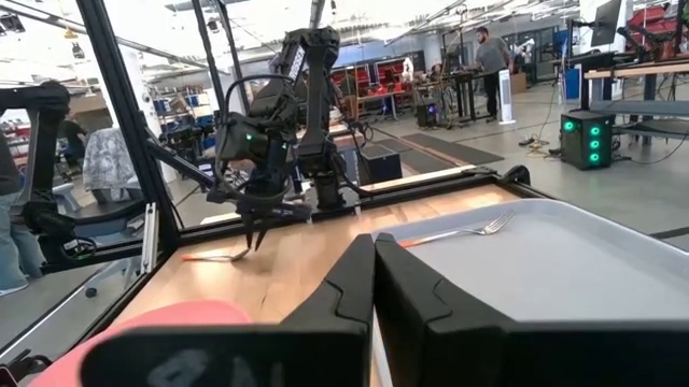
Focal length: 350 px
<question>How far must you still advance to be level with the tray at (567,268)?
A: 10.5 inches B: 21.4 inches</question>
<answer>A</answer>
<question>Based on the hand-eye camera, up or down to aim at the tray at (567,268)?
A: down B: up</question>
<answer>A</answer>
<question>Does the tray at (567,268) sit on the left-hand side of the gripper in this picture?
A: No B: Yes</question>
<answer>A</answer>
